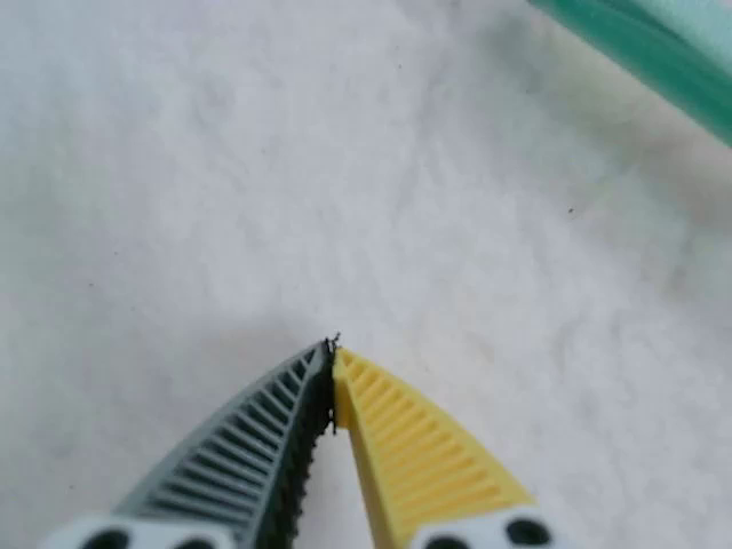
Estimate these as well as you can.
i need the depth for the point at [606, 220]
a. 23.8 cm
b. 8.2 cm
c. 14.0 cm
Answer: c
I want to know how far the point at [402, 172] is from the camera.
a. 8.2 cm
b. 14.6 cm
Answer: b
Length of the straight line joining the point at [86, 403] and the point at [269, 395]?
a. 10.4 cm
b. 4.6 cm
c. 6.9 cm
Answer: c
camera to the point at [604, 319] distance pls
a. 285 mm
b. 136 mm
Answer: b
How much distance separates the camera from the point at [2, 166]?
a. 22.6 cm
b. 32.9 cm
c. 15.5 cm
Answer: c
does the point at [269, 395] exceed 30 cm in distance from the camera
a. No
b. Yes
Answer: a
